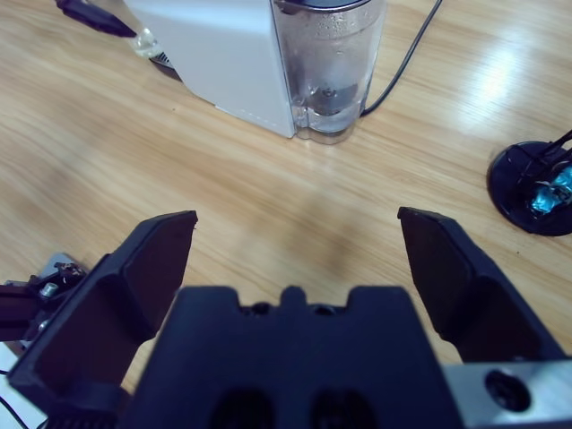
From the lens, the wooden table @ (134, 134) is about 39.0 cm away.
From the camera's viewpoint, the farther of the surface at (23, 58) and the surface at (491, 97) is the surface at (23, 58).
The estimated depth of the surface at (27, 90) from the camera is 45.9 cm.
From where the picture was taken, the surface at (81, 110) is about 42.2 cm away.
The surface at (418, 128) appears at a camera distance of 32.9 cm.
Taking depth into account, the surface at (463, 114) and the wooden table @ (134, 134) are 43.8 cm apart.
The depth at the surface at (463, 114) is 32.6 cm.
The depth of the surface at (59, 71) is 46.0 cm.
